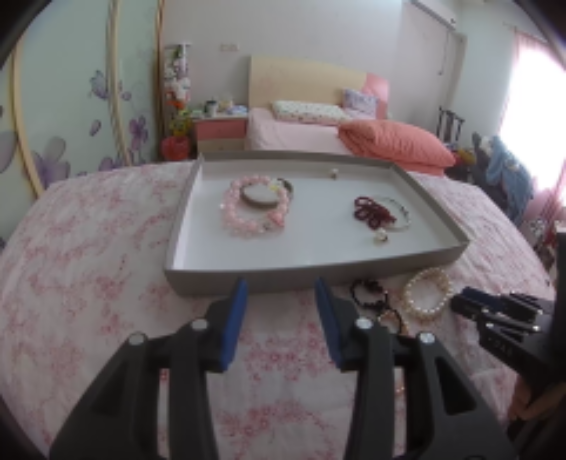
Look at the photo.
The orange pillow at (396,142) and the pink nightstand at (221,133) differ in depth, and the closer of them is the orange pillow.
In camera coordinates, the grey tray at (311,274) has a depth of 6.3 in.
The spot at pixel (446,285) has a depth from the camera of 7.4 in.
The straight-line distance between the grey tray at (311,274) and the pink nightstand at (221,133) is 73.0 in.
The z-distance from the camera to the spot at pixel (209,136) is 66.9 in.
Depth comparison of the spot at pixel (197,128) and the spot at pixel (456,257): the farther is the spot at pixel (197,128).
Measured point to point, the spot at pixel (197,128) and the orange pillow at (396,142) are 61.0 in apart.
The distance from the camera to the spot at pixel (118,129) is 39.5 in.
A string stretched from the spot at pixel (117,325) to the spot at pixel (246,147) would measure 66.5 in.
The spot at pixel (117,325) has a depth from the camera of 5.0 in.
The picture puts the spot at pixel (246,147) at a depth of 64.5 in.
